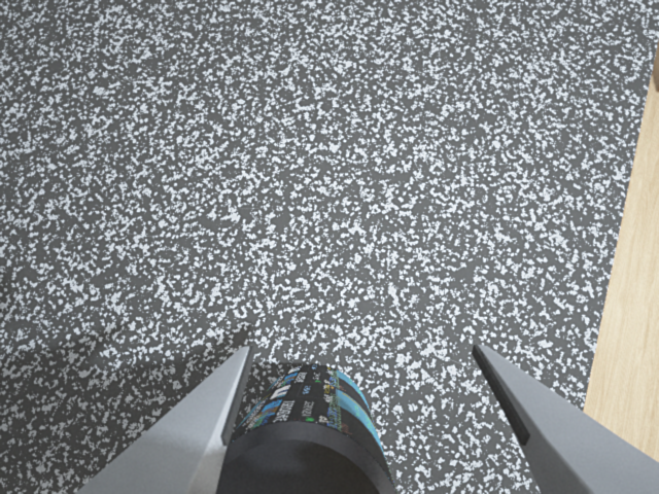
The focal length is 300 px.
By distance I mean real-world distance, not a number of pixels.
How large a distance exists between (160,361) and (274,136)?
0.186 m

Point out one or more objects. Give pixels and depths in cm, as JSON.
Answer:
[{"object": "can", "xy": [307, 440], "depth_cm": 9.6}]

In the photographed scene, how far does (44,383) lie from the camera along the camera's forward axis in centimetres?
20.5

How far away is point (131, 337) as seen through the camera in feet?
0.689

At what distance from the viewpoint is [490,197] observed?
0.741 ft

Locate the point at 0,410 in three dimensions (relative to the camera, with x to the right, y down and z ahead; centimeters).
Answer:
(-22.2, 11.0, 20.2)

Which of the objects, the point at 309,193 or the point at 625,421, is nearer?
the point at 309,193

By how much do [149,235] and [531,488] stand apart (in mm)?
310

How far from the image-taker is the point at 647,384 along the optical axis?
83.1 cm

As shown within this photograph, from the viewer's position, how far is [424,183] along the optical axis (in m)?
0.229

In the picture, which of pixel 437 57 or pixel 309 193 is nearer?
pixel 309 193

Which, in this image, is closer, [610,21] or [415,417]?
[415,417]

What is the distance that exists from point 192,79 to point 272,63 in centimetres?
6.9

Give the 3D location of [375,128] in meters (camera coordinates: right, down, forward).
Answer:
(0.037, -0.095, 0.239)

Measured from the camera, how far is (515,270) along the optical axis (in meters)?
0.215

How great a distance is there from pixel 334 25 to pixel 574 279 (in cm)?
27.8

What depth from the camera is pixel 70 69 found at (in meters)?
0.255

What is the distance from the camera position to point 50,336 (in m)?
0.211
